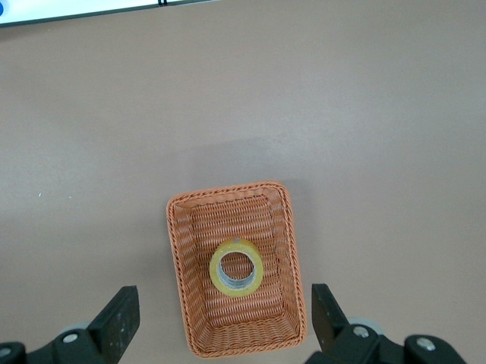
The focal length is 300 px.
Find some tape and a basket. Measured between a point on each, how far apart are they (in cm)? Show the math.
Tape: pixel (233, 287), depth ≈ 60.6 cm
Basket: pixel (266, 320), depth ≈ 64.1 cm
Difference in the image plane ≈ 11.0 cm
Depth difference = 64.1 − 60.6 = 3.5 cm
Distance = √(difference in the image plane² + depth difference²) = √(11.0² + 3.5²) = 11.5 cm
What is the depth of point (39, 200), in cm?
64.7
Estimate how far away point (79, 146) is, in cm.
64.1
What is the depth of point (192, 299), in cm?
61.3
